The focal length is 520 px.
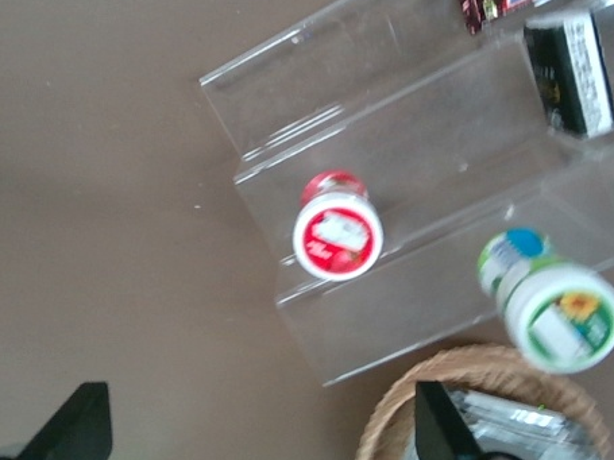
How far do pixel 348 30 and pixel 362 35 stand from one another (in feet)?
0.041

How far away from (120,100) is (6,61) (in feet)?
0.354

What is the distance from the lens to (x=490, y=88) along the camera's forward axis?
0.379 m

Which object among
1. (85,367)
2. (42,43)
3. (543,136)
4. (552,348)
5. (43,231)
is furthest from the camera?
(85,367)

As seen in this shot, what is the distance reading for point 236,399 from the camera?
1.873ft

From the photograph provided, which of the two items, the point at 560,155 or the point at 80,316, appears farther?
the point at 80,316

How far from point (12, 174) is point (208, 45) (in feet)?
0.752

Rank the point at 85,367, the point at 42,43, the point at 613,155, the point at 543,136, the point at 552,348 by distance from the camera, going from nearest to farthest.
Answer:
the point at 552,348, the point at 613,155, the point at 543,136, the point at 42,43, the point at 85,367

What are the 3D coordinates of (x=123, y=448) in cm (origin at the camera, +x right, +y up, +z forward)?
(-21.0, -25.0, 59.8)

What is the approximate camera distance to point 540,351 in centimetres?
27.8

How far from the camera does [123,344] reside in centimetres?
55.1

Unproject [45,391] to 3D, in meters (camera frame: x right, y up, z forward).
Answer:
(-0.290, -0.179, 0.575)

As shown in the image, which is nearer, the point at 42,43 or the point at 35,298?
the point at 42,43

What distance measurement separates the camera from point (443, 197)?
383mm

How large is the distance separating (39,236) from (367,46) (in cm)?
36.5

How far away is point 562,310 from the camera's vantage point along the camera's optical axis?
270mm

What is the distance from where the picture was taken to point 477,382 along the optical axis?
1.756 ft

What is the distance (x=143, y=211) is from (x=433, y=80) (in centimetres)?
29.4

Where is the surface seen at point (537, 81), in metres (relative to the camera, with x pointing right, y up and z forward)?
(0.159, 0.102, 0.355)

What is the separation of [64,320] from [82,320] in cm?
2.0

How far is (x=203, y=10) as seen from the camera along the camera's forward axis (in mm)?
436

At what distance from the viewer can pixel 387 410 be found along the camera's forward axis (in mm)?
521

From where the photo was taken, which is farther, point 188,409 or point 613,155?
point 188,409
